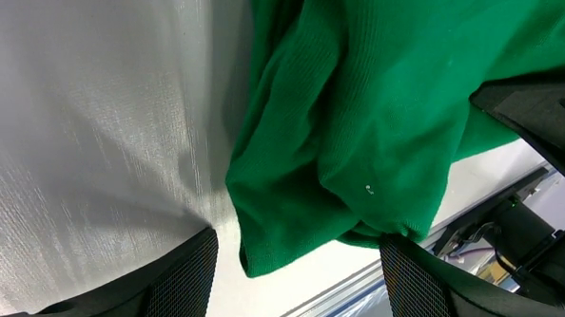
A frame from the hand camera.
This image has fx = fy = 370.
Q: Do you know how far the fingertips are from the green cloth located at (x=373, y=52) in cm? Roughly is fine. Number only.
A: 8
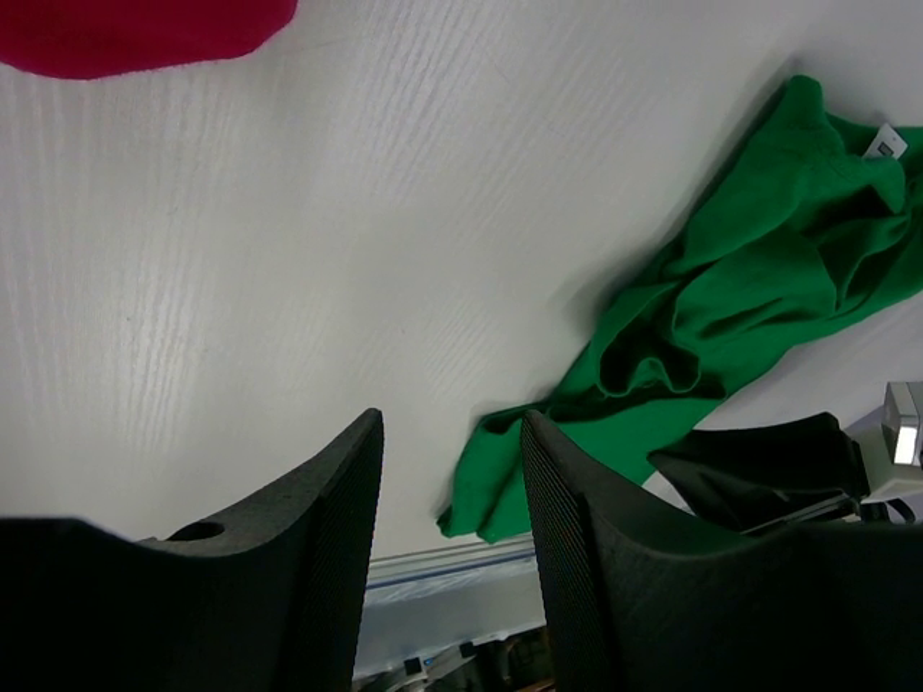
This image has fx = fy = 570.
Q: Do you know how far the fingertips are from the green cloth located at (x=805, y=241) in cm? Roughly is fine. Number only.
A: 19
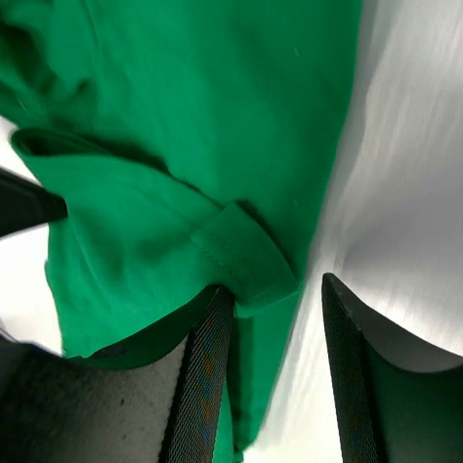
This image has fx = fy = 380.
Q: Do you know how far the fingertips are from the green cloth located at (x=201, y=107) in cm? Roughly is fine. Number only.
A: 7
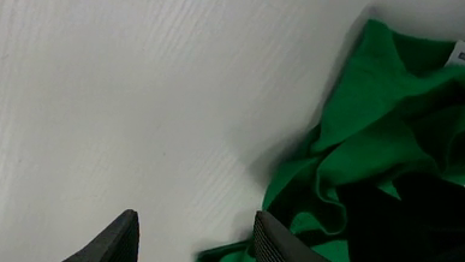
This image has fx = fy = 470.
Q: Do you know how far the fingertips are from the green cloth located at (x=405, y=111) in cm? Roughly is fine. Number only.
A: 20
